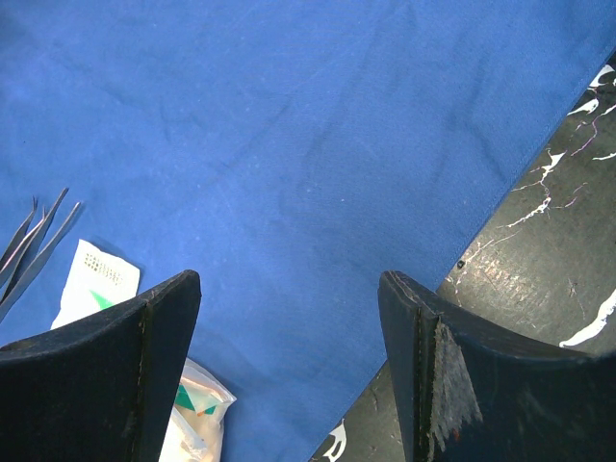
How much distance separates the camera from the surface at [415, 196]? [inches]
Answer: That's 8.8 inches.
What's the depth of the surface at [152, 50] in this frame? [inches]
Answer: 11.0 inches, roughly.
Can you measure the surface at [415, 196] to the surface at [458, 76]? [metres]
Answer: Straight line: 0.075 metres.
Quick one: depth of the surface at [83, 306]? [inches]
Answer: Approximately 10.8 inches.
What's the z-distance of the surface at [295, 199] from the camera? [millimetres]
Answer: I'd estimate 242 millimetres.
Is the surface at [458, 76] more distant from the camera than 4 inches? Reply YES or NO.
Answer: YES
